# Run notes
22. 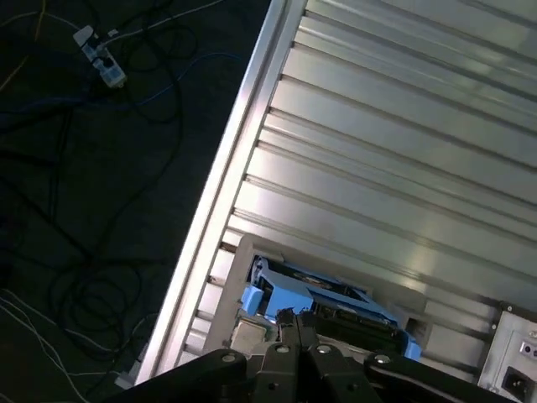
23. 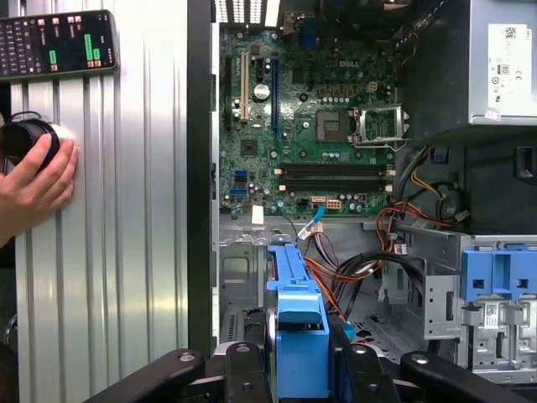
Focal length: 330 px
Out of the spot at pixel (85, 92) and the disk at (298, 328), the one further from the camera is the spot at pixel (85, 92).
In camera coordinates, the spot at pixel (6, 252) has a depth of 44.1cm.
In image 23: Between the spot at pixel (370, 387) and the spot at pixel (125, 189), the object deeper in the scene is the spot at pixel (125, 189).
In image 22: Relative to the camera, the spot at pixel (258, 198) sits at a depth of 36.6cm.
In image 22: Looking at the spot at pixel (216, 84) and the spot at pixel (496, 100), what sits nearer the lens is the spot at pixel (496, 100).
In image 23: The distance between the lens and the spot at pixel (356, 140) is 44.1cm.
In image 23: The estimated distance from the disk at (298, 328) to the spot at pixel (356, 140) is 35.3cm.
